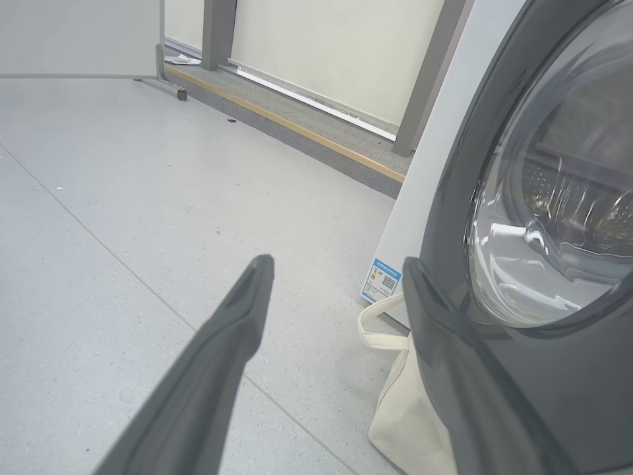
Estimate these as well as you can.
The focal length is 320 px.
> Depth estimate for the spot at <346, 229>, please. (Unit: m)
1.025 meters
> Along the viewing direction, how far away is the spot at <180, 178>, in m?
1.082 meters
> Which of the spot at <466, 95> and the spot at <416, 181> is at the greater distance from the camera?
the spot at <416, 181>
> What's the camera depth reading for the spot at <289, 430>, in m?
0.518 meters
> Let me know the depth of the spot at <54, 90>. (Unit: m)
1.507 meters
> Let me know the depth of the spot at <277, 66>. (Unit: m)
1.719 meters
